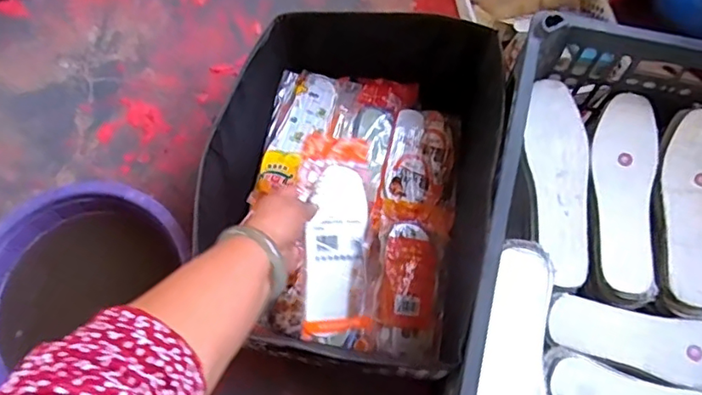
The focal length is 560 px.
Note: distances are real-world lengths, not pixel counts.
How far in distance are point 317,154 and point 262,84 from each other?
18.8 cm

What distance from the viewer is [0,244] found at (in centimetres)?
71.1

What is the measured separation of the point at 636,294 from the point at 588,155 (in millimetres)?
164

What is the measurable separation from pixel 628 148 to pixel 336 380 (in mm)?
455

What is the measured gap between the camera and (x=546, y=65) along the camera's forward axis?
626mm

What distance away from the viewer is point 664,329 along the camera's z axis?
1.935 ft

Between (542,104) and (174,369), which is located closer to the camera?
(174,369)

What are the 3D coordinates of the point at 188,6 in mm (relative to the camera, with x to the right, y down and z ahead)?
(-281, -330, 960)

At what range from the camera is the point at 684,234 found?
1.989ft

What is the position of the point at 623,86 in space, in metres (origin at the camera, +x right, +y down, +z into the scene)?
(0.315, -0.129, 0.650)

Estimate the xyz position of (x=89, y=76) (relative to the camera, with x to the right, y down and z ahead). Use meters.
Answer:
(-0.432, -0.199, 0.917)

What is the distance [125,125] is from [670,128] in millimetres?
761

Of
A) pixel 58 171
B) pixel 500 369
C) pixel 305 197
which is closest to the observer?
pixel 500 369

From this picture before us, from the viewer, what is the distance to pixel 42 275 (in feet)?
2.281

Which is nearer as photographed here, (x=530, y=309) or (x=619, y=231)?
(x=530, y=309)

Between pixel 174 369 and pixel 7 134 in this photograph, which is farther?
pixel 7 134

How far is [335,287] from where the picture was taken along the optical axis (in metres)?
0.629

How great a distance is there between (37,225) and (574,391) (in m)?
0.666

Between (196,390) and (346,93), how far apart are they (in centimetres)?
54.8

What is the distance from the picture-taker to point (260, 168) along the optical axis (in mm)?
776

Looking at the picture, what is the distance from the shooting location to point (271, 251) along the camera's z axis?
505 millimetres

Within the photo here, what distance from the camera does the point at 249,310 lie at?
464 millimetres

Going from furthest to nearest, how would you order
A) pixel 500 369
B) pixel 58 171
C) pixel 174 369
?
pixel 58 171 → pixel 500 369 → pixel 174 369
